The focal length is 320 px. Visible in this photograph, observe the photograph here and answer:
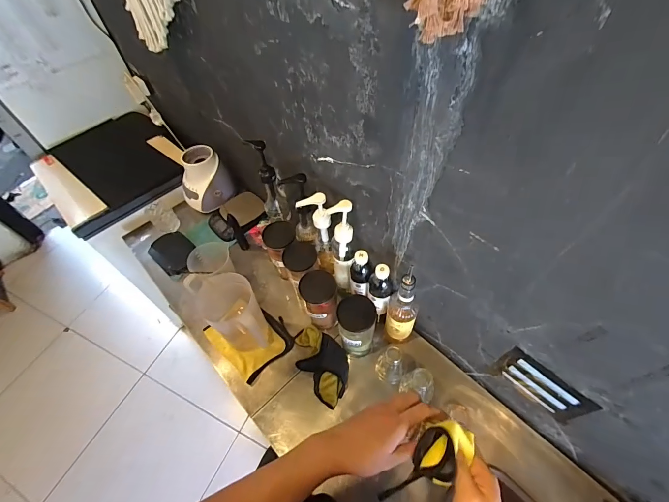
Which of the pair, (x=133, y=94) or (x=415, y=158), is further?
(x=133, y=94)

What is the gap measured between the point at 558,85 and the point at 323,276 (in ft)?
1.946

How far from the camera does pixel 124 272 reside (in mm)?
1404

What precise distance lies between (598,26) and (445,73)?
0.497 ft

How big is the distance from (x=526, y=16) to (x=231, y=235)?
989mm

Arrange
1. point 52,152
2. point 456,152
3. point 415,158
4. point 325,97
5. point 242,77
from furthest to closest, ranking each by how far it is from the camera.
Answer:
1. point 52,152
2. point 242,77
3. point 325,97
4. point 415,158
5. point 456,152

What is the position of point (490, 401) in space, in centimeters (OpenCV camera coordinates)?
(36.9, 35.6, 76.8)

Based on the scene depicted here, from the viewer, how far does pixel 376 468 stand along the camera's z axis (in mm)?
402

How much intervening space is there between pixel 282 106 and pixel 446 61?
1.378 feet

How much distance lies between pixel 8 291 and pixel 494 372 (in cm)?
255.1

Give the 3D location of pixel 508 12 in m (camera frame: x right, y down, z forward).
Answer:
(0.166, -0.227, 0.309)

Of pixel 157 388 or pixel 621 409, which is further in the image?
pixel 157 388

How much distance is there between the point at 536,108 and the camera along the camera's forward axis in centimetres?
34.1

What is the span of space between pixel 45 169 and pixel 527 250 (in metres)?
1.635

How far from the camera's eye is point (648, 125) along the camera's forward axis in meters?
0.285

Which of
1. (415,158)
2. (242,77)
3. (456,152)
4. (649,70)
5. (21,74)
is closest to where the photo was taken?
(649,70)

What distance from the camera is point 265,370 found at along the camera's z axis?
0.856 meters

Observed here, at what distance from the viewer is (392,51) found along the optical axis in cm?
42.4

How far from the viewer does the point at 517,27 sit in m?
0.310

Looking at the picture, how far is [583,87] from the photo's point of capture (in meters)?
0.301

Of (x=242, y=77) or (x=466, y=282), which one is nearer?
(x=466, y=282)

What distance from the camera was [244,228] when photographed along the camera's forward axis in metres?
1.091

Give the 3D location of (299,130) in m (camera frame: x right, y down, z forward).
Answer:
(-0.078, -0.268, 0.721)
